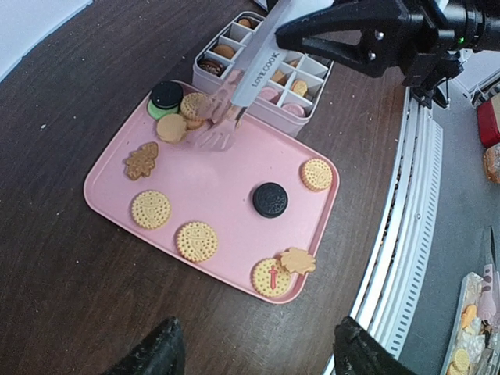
> If x-coordinates increased from the right edge toward the left edge, would the black cookie at pixel column 269, row 199 have a lower x-coordinate than the round golden cookie at pixel column 151, row 210?
Yes.
> Taking x as the pixel column, increasing rightward, which object would argmin over x return: the black cookie at pixel column 269, row 199 or the round golden cookie at pixel column 151, row 210?
The round golden cookie.
